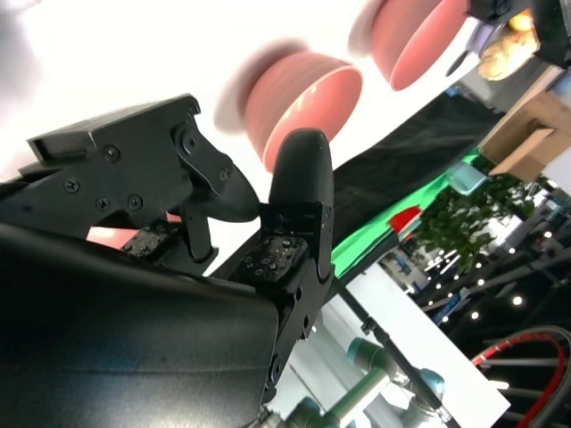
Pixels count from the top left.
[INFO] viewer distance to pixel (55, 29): 0.169 m.
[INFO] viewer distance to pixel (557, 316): 4.187 m.
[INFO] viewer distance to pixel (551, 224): 4.325 m.
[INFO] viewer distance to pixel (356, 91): 0.346 m.
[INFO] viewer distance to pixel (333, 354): 1.903 m.
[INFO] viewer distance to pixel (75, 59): 0.185 m.
